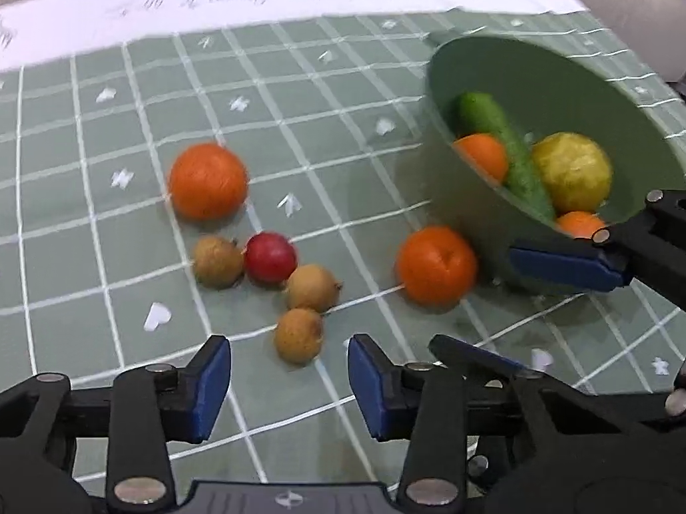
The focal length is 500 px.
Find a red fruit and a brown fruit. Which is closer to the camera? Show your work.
Red fruit: at (269, 254), depth ≈ 25.9 cm
Brown fruit: at (298, 335), depth ≈ 23.5 cm
Comparison: 23.5 < 25.9
Answer: brown fruit
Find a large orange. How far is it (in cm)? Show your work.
Location: (435, 259)
Edge pixels: (407, 238), (463, 295)
Span in pixels = sqrt((463 - 407)^2 + (295 - 238)^2) = 80 px
Actual span ≈ 4.4 cm
Depth = focal length * actual span / span in pixels = 500 * 4.4 / 80 = 27.5 cm
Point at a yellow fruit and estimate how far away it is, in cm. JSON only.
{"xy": [572, 164], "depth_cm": 28.3}
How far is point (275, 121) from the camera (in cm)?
35.6
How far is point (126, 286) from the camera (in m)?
0.26
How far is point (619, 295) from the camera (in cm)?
29.0
